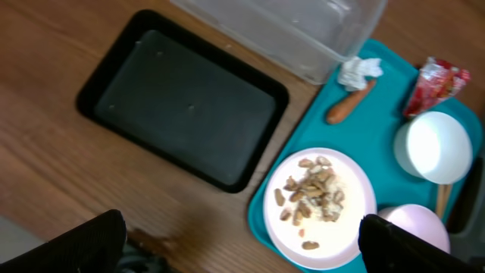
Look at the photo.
Q: Judging by the image, how wide do you think the black tray is?
A: 146 centimetres
B: 74 centimetres
C: 19 centimetres
D: 37 centimetres
A: C
Q: how big is the black tray lengthwise
A: 19 centimetres
B: 40 centimetres
C: 58 centimetres
D: 27 centimetres
A: D
